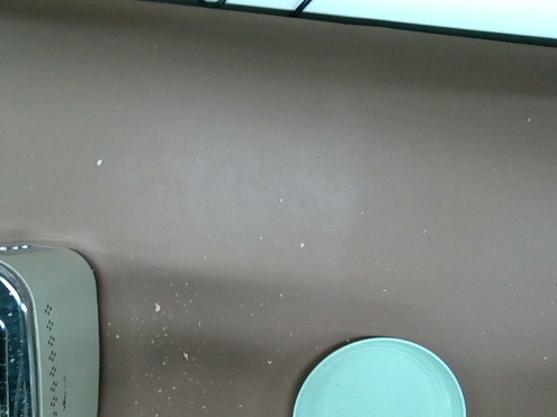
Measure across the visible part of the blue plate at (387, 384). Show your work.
Real size ≈ 19.7 cm
Edges: (294, 414), (465, 409)
Size in the image = √((465 − 294)² + (414 − 409)²) = 171 px
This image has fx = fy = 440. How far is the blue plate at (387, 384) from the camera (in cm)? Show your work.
Depth = focal length × real size ÷ size in the image = 440 × 19.7 ÷ 171 = 50.7 cm
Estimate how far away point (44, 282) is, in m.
0.363
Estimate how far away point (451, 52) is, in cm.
48.1
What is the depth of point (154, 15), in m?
0.477
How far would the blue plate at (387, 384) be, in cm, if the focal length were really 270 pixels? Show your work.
Depth = focal length × real size ÷ size in the image = 270 × 19.7 ÷ 171 = 31.1 cm
